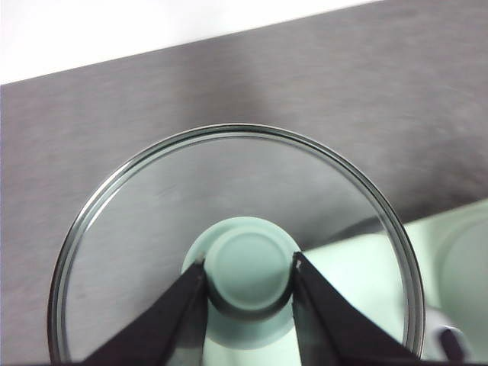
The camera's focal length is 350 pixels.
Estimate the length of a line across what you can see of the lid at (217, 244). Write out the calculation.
Physical size ~ 14.9 cm
Opposite edges: (63, 244), (409, 244)
Apparent size = 409 - 63 = 346 px
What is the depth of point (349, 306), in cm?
8.5
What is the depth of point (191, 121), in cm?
43.0
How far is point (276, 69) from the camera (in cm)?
45.7
